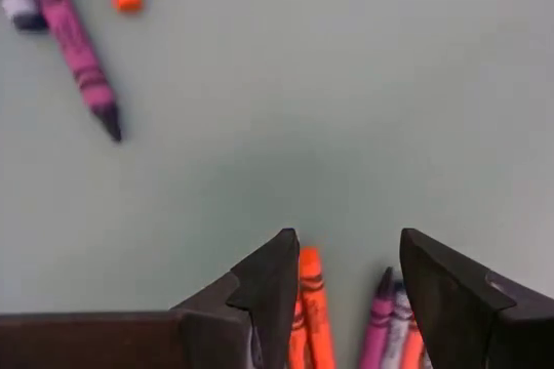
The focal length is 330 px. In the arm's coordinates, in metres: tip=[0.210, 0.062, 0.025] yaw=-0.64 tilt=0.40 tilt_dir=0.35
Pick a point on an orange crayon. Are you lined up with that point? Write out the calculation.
Orange crayon: at (312, 285)
Spot straight below the gripper: (318, 226)
Offset right in the picture: about -0.005 m
Offset up in the picture: about -0.025 m
Picture right, in the arm's axes = (cos(yaw), sin(yaw)) = (cos(-0.64), sin(-0.64)) = (0.802, -0.597)
Picture up, in the arm's axes = (-sin(yaw), cos(yaw)) = (0.597, 0.802)
Move = offset right * picture right + offset up * picture up = -0.005 * (0.802, -0.597) + (-0.025) * (0.597, 0.802) = (-0.019, -0.017) m
New position = tip + move = (0.210, 0.062) + (-0.019, -0.017) = (0.191, 0.045) m
Distance to move = sqrt((-0.019)^2 + (-0.017)^2) = 0.025 m
Lined up (within 0.02 m)? 0.025 >= 0.02, so no
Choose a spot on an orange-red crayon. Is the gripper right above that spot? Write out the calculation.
Orange-red crayon: at (299, 347)
Spot straight below the gripper: (318, 226)
Offset right in the picture: about -0.010 m
Offset up in the picture: about -0.055 m
Picture right, in the arm's axes = (cos(yaw), sin(yaw)) = (cos(-0.64), sin(-0.64)) = (0.802, -0.597)
Picture up, in the arm's axes = (-sin(yaw), cos(yaw)) = (0.597, 0.802)
Move = offset right * picture right + offset up * picture up = -0.010 * (0.802, -0.597) + (-0.055) * (0.597, 0.802) = (-0.041, -0.038) m
New position = tip + move = (0.210, 0.062) + (-0.041, -0.038) = (0.169, 0.024) m
Distance to move = sqrt((-0.041)^2 + (-0.038)^2) = 0.056 m
Lined up (within 0.02 m)? 0.056 >= 0.02, so no
